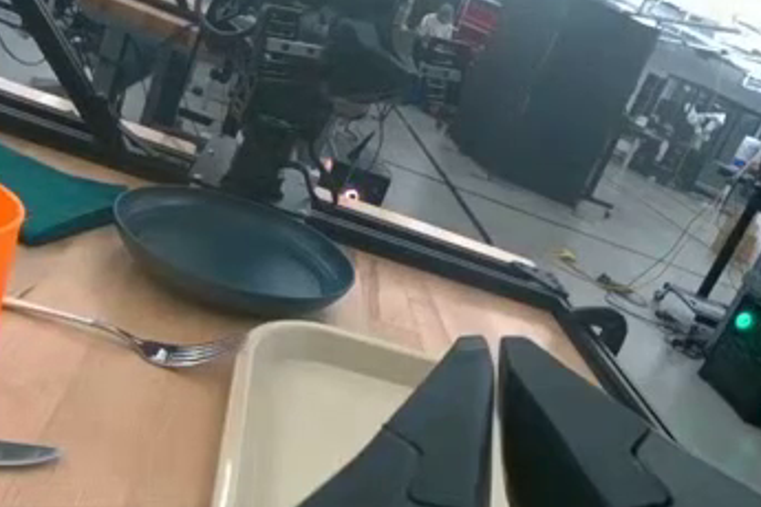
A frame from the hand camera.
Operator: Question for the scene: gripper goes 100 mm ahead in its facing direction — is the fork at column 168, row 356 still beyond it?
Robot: Yes.
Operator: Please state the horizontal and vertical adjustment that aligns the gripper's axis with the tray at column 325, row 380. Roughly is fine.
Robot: 79 mm left and 190 mm down.
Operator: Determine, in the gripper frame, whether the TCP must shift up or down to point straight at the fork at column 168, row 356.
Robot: Down.
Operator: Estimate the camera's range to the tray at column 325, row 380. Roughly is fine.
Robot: 491 mm.
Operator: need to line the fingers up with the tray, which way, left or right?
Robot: Left.
